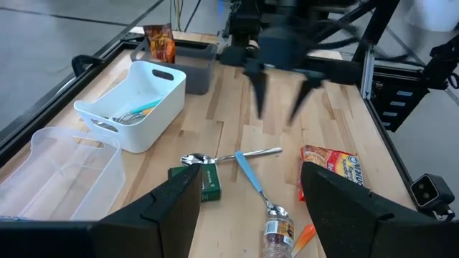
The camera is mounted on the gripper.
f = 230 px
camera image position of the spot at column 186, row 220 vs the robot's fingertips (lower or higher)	Lower
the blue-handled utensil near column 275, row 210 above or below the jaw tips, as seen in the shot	Below
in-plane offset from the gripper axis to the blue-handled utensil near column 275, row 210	Right by 2.3 inches, down by 7.5 inches
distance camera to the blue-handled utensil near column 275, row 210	14.6 inches
